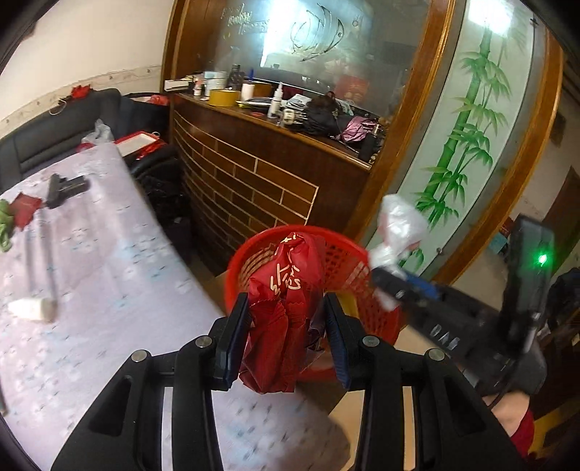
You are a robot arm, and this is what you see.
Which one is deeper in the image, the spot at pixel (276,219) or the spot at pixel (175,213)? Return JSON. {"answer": "spot at pixel (175,213)"}
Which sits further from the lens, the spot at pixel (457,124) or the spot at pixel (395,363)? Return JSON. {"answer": "spot at pixel (457,124)"}
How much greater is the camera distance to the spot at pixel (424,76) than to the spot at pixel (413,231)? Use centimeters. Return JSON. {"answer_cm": 10.2}
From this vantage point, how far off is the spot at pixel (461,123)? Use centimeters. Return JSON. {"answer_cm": 35.3}
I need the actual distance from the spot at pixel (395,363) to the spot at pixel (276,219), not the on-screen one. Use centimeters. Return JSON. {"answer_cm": 64.7}
